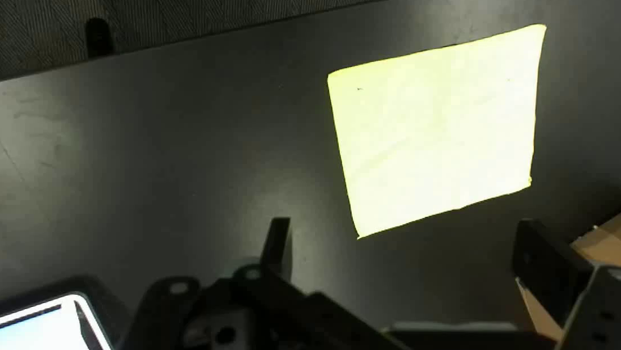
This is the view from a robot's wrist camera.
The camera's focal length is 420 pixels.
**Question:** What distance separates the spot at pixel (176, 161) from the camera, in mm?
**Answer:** 620 millimeters or so.

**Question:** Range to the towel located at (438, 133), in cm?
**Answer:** That's 70 centimeters.

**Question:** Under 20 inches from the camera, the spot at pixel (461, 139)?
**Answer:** No

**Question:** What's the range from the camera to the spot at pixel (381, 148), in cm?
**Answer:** Close to 69 centimeters.

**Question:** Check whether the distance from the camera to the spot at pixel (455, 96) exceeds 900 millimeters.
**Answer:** No

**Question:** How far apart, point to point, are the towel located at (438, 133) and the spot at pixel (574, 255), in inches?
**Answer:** Around 24 inches.

